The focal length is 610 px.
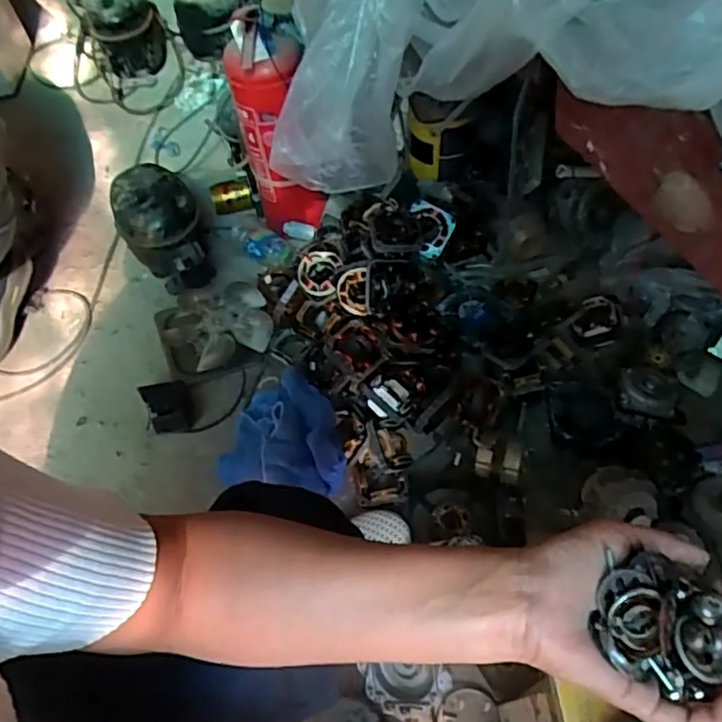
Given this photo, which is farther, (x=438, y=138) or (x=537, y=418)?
(x=438, y=138)

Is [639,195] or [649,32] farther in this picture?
[639,195]

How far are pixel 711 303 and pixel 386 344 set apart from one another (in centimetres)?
53.0

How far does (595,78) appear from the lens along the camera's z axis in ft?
1.26

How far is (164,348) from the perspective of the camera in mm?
1079

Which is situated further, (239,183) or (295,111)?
(239,183)

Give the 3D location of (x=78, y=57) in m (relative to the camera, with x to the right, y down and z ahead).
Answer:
(-0.688, -0.737, 1.481)

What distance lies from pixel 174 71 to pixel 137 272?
71.2cm

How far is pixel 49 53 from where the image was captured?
5.126 ft

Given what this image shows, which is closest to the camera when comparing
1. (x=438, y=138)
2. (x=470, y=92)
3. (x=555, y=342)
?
(x=470, y=92)

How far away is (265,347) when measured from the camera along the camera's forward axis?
1035mm

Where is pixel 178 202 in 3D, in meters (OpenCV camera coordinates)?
(-0.330, -0.288, 1.101)

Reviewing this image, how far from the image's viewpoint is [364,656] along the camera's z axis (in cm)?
35.0

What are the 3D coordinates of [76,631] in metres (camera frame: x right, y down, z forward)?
(-0.140, 0.133, 0.300)

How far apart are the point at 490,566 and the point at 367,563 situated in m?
0.07

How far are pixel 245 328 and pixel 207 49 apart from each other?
0.87 meters

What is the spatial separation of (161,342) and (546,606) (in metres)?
0.89

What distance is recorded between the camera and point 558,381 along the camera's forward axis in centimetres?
99.3

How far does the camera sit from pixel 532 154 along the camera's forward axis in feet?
3.96

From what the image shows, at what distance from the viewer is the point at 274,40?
3.071ft

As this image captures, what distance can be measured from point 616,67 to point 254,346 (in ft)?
2.46

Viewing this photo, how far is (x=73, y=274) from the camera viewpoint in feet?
3.95

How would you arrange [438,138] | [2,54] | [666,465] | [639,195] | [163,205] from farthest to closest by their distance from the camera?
1. [2,54]
2. [438,138]
3. [163,205]
4. [666,465]
5. [639,195]
